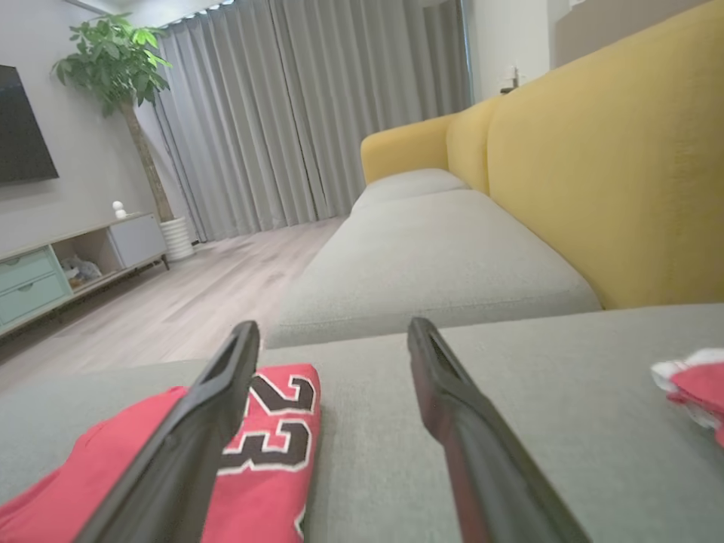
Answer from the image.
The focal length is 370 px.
Q1. Please determine whether pixel (387, 255) is closer to the camera than the garment at pixel (268, 445). Write 1 for yes and 0 for no.
A1. 0

Q2. Estimate, in the real 3D scene, the distance from pixel (424, 62) to the garment at pixel (268, 445).
A2. Approx. 366.8 centimeters.

Q3. Tell me if pixel (424, 62) is farther away than pixel (438, 194). Write 1 for yes and 0 for no.
A3. 1

Q4. If I'm looking through this camera, how far away is pixel (273, 463)?
A4. Approx. 21.5 centimeters.

Q5. pixel (383, 87) further from lens than pixel (425, 446)
Write 1 for yes and 0 for no.
A5. 1

Q6. How far back from the lens is pixel (529, 169)?
A6. Approx. 98.8 centimeters.

